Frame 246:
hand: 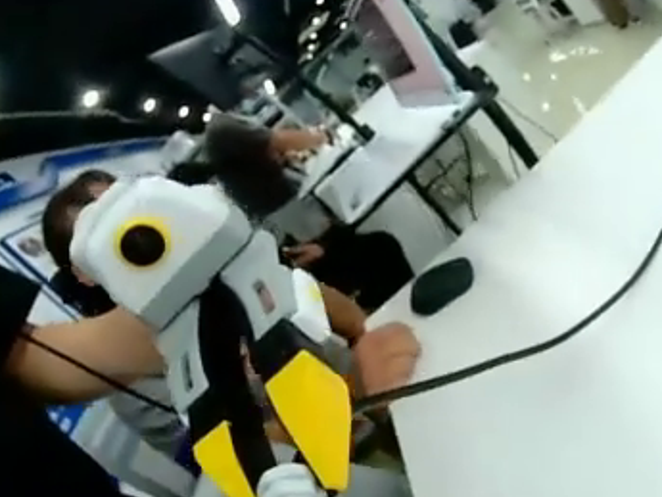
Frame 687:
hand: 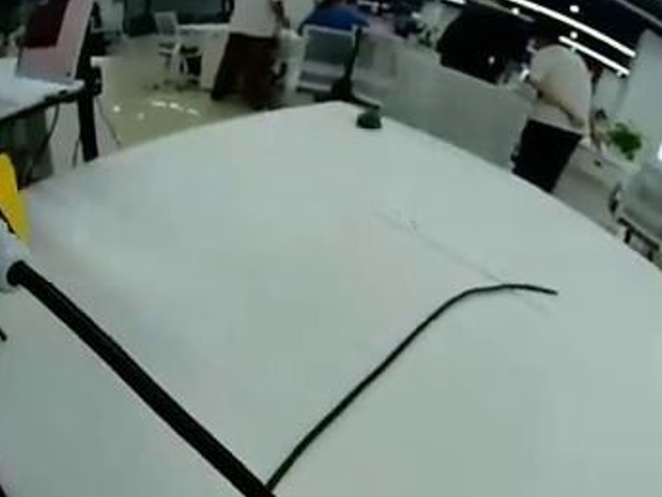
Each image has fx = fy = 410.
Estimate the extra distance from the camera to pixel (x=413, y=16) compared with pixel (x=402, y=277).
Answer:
about 462.7 cm
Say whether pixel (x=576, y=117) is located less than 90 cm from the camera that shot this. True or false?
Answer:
false
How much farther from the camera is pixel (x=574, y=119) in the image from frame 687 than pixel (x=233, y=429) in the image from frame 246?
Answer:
199.0 cm
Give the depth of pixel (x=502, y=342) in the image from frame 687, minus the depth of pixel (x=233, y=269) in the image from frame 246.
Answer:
24.4 cm
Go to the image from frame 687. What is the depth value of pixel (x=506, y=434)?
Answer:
about 32.9 cm
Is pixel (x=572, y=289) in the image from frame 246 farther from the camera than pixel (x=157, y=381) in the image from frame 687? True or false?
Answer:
true
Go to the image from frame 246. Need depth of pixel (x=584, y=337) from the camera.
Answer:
about 30.4 cm
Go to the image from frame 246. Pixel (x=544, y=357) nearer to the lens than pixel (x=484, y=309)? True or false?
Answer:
true
